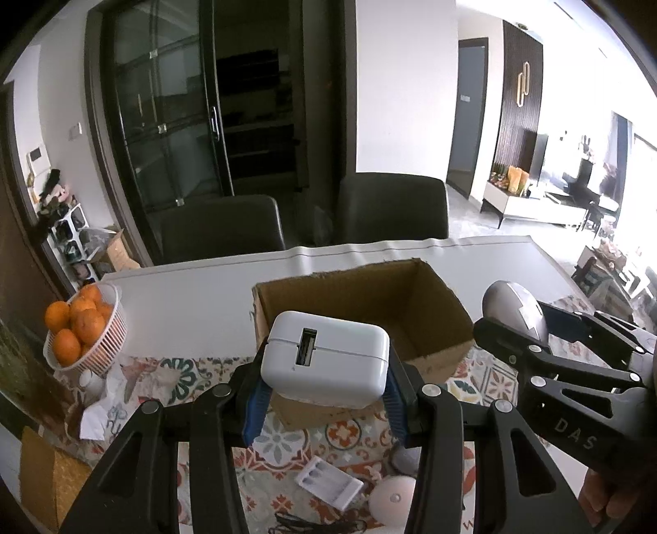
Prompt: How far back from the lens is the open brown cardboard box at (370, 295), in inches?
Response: Estimated at 14.0 inches.

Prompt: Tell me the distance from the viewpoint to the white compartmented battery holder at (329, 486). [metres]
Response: It's about 0.233 metres away.

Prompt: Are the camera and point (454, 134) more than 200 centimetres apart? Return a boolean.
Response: True

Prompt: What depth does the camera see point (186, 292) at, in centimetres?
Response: It's 51.8 centimetres away.

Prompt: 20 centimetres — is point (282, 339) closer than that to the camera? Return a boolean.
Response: True

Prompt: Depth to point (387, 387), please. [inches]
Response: Its depth is about 3.4 inches.

